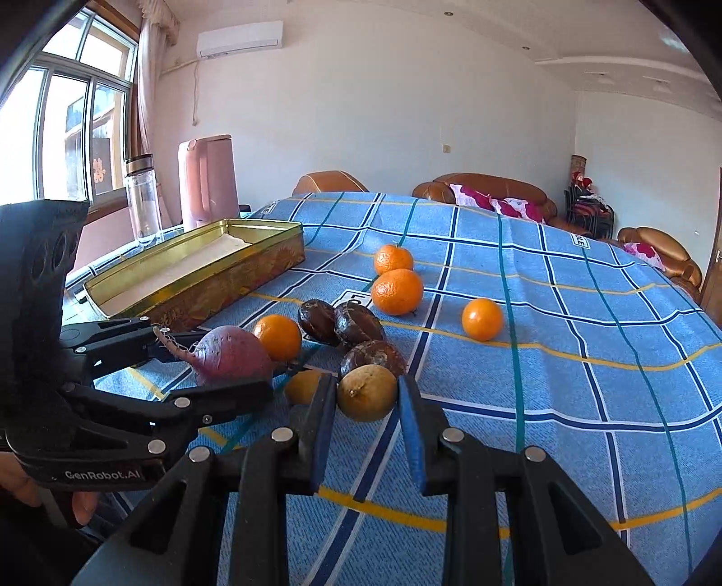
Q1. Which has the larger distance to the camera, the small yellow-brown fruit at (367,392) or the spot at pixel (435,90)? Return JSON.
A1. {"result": "spot at pixel (435,90)"}

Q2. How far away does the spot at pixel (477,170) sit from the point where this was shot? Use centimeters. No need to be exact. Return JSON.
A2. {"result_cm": 272}

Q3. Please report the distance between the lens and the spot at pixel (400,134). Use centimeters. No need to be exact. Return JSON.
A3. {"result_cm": 235}

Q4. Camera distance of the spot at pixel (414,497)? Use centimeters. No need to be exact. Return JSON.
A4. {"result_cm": 11}

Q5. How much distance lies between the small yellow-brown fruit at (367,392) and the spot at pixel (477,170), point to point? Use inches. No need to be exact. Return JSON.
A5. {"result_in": 132}

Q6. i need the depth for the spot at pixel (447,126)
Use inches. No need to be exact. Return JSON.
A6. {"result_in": 94}

